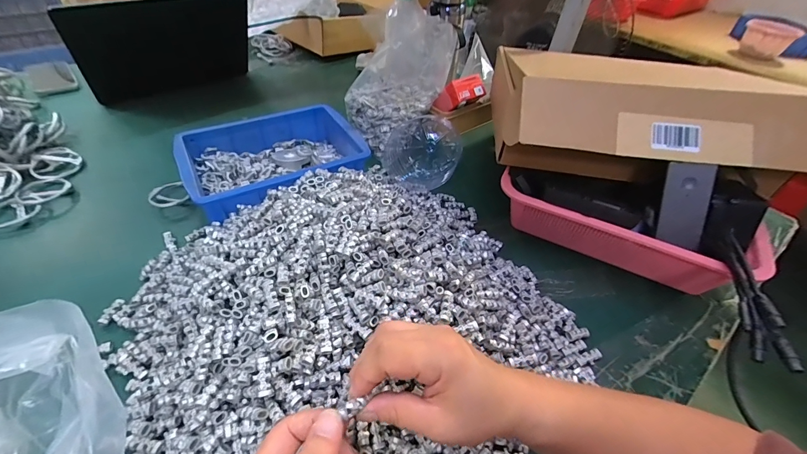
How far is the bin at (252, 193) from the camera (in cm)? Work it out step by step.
Endpoints: (184, 187), (351, 125)
True span: about 27.5 cm
Span in pixels = sqrt((351 - 184)^2 + (187 - 125)^2) = 178 px
Focal length: about 350 px
Distance from the camera = focal length * true span / span in pixels = 350 * 27.5 / 178 = 54.1 cm
